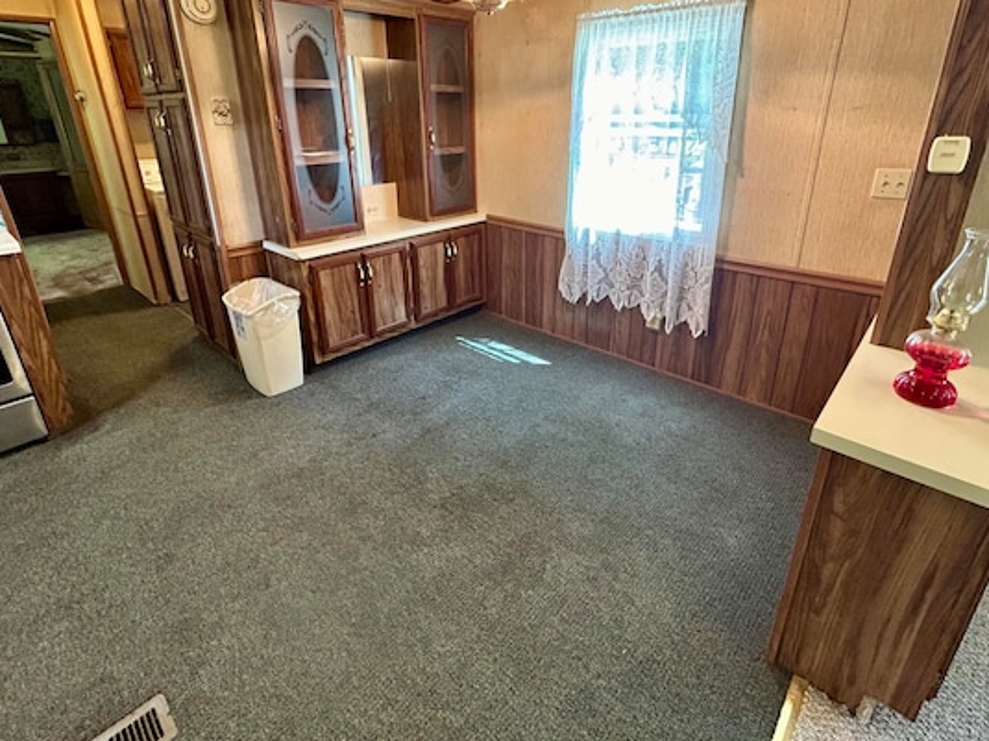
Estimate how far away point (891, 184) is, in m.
2.059
